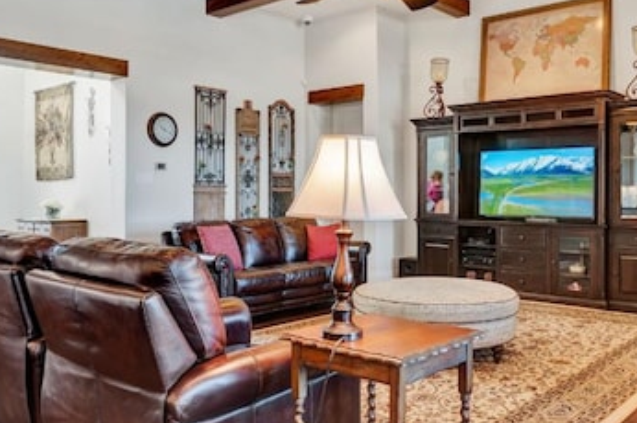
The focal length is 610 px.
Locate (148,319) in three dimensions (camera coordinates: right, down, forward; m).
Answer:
(-0.50, 0.32, 1.81)

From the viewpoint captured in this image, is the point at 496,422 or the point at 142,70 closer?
the point at 496,422

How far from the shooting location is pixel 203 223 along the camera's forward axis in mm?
5637

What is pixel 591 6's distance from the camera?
6.26 m

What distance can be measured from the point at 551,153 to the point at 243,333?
488 cm

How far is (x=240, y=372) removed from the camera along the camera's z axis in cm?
195

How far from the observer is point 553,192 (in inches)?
247

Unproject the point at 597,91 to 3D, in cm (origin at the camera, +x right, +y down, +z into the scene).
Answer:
(273, -118, 590)

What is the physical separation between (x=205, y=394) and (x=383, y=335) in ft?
1.92

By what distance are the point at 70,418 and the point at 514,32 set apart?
615cm

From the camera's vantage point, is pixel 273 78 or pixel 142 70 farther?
pixel 273 78

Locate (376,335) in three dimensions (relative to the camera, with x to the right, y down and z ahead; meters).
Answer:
(0.19, 0.40, 1.98)

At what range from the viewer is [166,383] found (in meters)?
1.85

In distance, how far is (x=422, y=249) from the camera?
7.11 metres

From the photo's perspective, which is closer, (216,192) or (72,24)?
(72,24)

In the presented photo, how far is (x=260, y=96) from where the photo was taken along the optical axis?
7.45 metres

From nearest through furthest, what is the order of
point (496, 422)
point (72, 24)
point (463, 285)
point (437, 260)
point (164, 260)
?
point (164, 260), point (496, 422), point (463, 285), point (72, 24), point (437, 260)

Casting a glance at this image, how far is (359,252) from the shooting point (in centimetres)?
578

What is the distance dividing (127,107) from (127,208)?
1030mm

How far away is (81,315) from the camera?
80.3 inches

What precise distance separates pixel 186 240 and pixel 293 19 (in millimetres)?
3651

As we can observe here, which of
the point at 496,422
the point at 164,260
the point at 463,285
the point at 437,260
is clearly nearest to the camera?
the point at 164,260

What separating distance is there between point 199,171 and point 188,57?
1.27 meters
